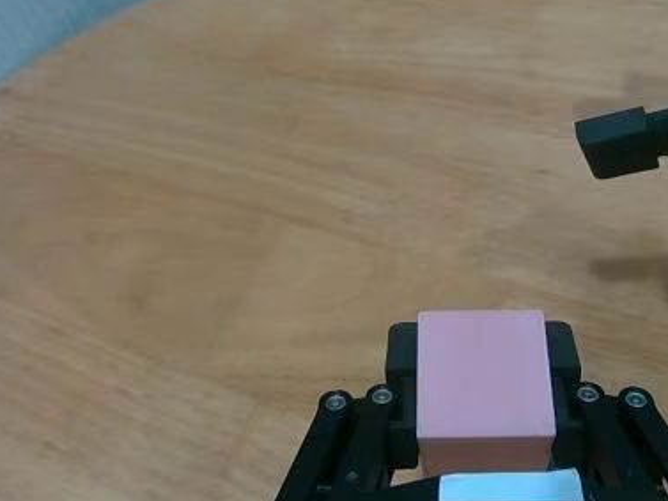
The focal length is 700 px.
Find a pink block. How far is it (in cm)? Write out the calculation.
Position in the image: (486, 408)
Endpoints: (417, 394), (550, 390)
Size in pixels = √((550 - 417)² + (394 - 390)²) = 133 px
Real size ≈ 2.9 cm
Distance from the camera = focal length · real size / size in pixels = 700 · 2.9 / 133 = 15.3 cm
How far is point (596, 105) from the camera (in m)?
0.324
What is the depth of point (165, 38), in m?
0.415
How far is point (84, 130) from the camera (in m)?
0.375
